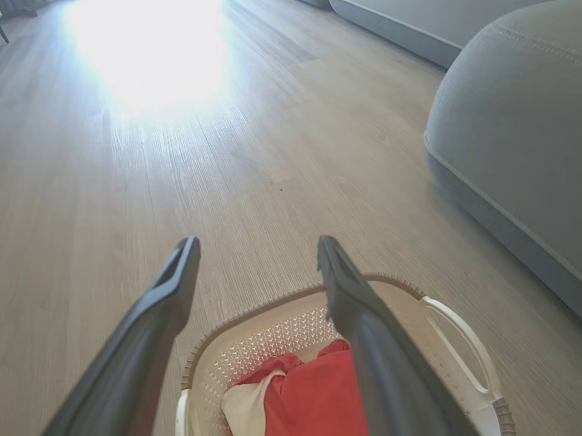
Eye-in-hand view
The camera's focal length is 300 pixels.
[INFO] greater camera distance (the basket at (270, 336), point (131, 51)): point (131, 51)
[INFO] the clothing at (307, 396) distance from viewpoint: 37 cm
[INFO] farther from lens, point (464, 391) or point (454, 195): point (454, 195)
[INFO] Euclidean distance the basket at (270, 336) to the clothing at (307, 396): 8 cm
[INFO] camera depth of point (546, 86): 38 cm
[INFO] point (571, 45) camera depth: 36 cm
